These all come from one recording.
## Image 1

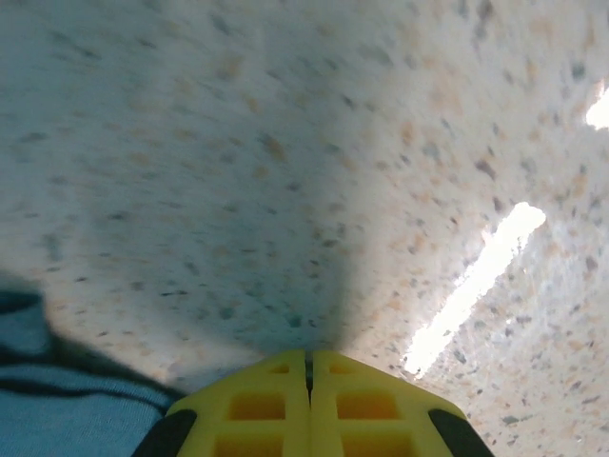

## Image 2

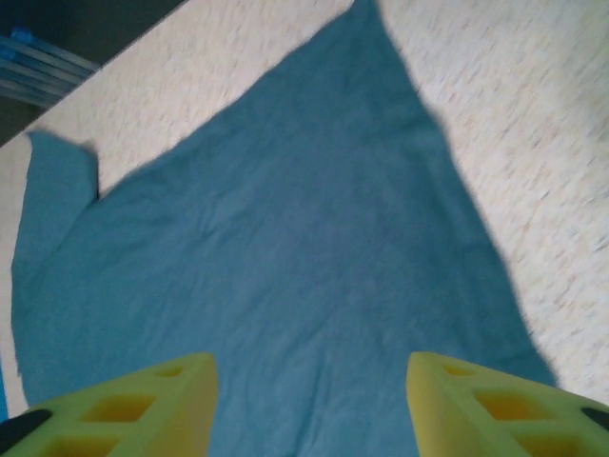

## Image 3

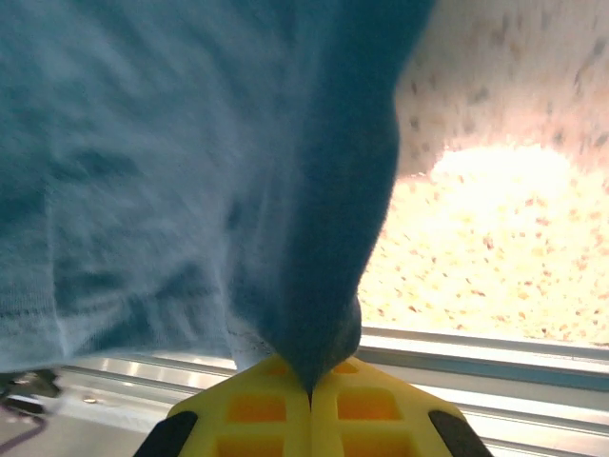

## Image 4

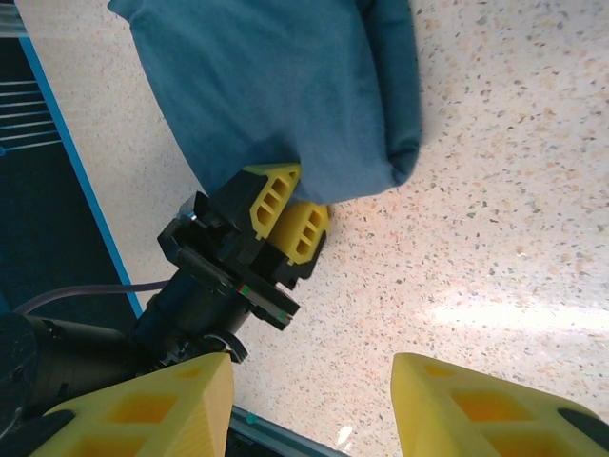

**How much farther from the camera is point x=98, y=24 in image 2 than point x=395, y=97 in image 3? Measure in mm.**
292 mm

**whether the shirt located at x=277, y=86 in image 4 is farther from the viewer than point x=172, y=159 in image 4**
No

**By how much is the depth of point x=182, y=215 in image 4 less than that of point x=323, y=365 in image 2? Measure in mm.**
84 mm

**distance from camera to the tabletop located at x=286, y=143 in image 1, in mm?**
~74 mm

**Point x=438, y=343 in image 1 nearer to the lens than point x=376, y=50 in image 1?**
No

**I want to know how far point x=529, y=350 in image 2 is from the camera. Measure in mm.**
~251 mm

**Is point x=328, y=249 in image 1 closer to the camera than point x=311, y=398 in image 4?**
Yes

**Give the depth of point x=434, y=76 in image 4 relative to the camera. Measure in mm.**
~192 mm

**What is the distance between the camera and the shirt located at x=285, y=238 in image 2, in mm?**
~340 mm

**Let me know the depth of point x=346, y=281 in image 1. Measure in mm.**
~87 mm

